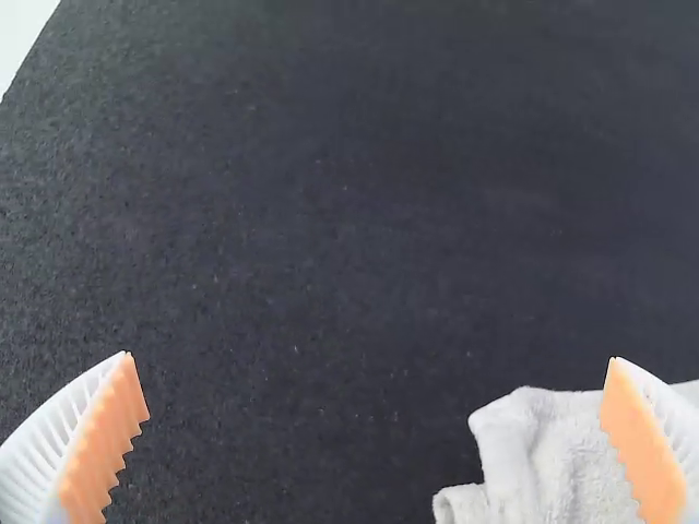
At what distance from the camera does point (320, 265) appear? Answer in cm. 26.3
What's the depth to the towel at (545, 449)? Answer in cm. 22.4
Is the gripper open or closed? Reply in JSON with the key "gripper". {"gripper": "open"}
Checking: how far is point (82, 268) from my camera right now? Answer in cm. 24.7
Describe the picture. A gripper with two white and orange ribbed fingers is above a dark surface, with a white towel-like cloth at the lower right.
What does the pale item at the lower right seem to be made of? It seems to be made of soft, fluffy fabric, like terry cloth.
